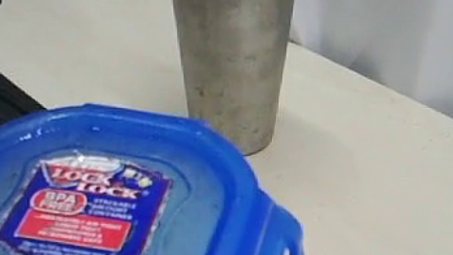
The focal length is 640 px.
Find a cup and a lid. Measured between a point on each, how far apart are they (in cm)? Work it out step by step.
Cup: pixel (231, 24), depth ≈ 39.5 cm
Lid: pixel (81, 228), depth ≈ 15.2 cm
Gap across the image ≈ 12.5 cm
Depth gap = 39.5 − 15.2 = 24.3 cm
Total distance = √(gap across the image² + depth gap²) = √(12.5² + 24.3²) = 27.3 cm
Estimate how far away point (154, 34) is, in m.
0.629
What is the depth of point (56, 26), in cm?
64.5
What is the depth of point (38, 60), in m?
0.593
